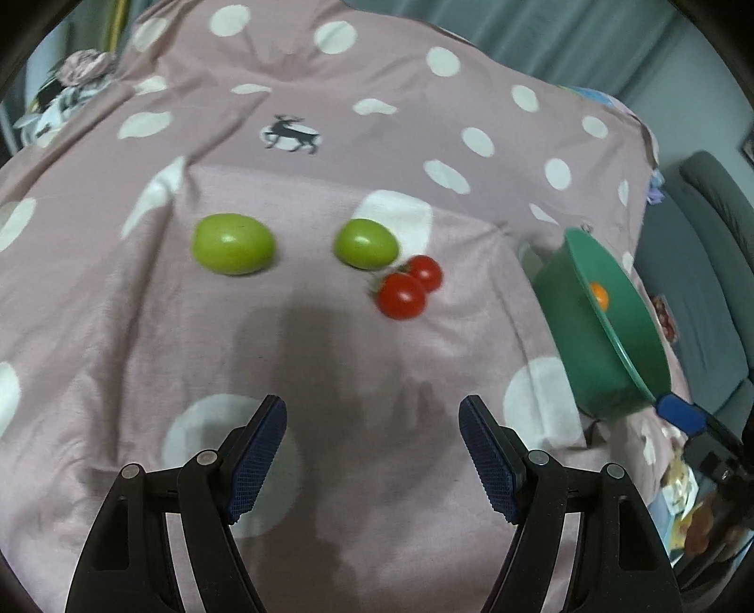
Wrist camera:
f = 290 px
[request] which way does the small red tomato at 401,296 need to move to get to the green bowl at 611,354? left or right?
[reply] right
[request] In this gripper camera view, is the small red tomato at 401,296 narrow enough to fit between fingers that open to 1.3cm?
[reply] No
